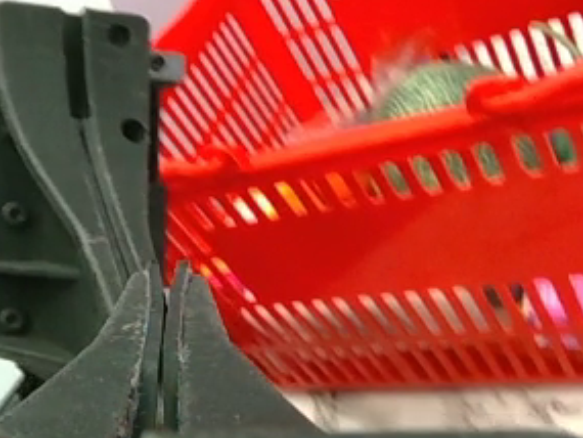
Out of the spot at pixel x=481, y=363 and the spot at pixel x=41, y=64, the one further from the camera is the spot at pixel x=481, y=363.
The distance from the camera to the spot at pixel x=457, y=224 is 42 centimeters.
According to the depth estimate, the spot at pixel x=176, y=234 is 49 centimeters from the camera.
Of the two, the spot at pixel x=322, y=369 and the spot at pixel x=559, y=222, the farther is the spot at pixel x=322, y=369.
